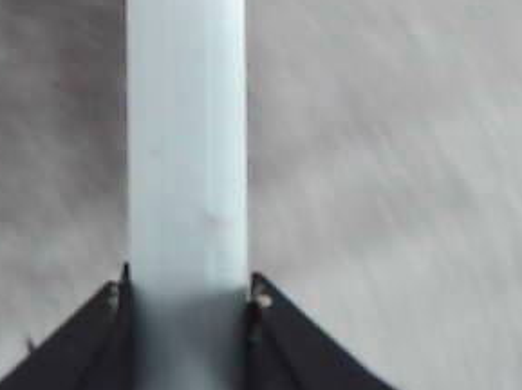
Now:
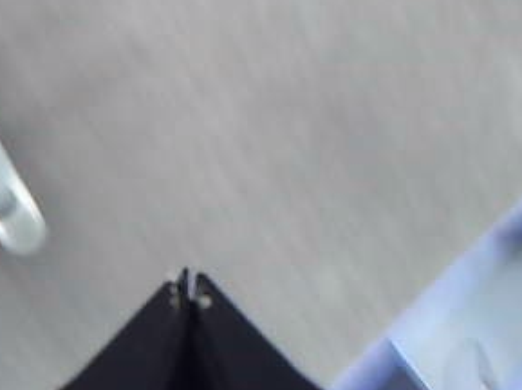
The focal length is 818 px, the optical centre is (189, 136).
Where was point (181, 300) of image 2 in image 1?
on the gripper
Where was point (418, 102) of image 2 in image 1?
out of view
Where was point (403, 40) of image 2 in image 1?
out of view
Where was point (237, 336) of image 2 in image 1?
on the gripper
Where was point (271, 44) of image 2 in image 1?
out of view
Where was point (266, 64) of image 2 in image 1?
out of view
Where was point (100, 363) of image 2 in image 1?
on the gripper
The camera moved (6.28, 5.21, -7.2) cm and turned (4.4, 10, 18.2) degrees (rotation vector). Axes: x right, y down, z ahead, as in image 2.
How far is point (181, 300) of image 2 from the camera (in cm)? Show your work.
Same point in image 1: it moves with the camera, so can't triangulate
Depth ≈ 11.9 cm
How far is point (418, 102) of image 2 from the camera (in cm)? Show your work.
Same point in image 1: out of view, so can't triangulate
Depth ≈ 36.6 cm
